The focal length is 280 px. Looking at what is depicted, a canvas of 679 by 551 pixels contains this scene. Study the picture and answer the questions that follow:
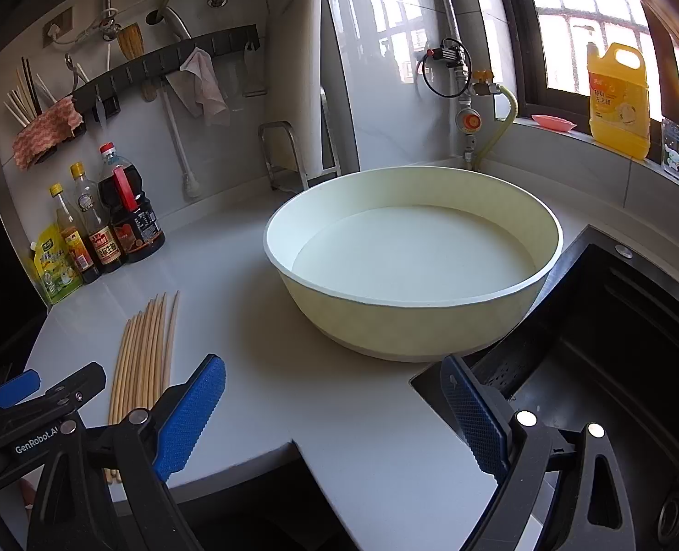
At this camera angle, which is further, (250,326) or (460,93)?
(460,93)

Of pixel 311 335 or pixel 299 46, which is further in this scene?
pixel 299 46

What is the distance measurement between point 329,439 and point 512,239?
0.288 m

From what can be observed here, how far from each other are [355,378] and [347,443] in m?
0.055

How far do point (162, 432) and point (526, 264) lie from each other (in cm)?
31.3

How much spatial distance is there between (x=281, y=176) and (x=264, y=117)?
15.5 cm

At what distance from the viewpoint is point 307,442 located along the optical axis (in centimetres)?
17.0

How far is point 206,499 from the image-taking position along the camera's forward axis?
158mm

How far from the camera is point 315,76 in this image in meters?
0.357

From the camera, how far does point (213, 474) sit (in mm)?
151

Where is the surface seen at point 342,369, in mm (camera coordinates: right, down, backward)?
(3, 76, -218)

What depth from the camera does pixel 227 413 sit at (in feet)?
0.637

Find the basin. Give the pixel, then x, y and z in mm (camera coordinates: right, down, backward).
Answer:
[414,259], at (77, -17, -282)

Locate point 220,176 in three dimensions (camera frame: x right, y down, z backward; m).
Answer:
(-0.279, -0.236, -0.595)

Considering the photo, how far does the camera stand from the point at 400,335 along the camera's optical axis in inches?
6.84

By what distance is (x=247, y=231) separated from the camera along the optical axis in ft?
1.568

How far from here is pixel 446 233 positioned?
0.318m

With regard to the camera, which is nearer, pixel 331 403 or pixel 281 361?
pixel 331 403
